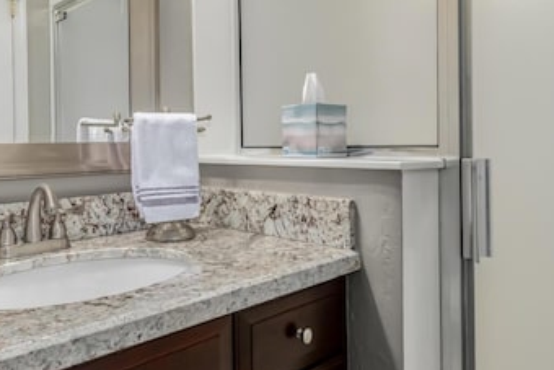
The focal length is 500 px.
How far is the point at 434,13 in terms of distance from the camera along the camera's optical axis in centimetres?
110

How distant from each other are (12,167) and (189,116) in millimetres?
402

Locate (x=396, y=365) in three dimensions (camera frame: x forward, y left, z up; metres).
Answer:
(1.00, -0.23, -0.35)

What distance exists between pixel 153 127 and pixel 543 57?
0.84 m

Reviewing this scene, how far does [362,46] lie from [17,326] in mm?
970

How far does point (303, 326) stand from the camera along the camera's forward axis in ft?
3.10

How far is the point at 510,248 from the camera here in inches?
43.7

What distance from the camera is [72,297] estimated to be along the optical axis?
3.29ft

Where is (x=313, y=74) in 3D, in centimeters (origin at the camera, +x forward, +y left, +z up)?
(122, -9, 28)

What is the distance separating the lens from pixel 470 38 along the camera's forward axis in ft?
3.50

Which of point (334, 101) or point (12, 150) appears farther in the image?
point (334, 101)

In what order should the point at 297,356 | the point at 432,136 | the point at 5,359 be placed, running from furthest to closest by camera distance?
the point at 432,136
the point at 297,356
the point at 5,359

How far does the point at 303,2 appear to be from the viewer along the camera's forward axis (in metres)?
1.38

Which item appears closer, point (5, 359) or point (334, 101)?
point (5, 359)

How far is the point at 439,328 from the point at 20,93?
3.41 ft

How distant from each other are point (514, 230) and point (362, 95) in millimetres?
460

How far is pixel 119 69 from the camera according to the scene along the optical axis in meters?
1.27

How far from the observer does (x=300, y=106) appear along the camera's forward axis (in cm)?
118

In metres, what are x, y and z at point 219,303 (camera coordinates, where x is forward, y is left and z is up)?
(0.77, 0.09, -0.18)

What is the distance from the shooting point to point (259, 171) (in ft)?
4.05

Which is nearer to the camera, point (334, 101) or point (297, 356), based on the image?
point (297, 356)

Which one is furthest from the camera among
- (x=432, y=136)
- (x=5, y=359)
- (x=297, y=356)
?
(x=432, y=136)

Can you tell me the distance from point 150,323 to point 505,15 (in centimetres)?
92
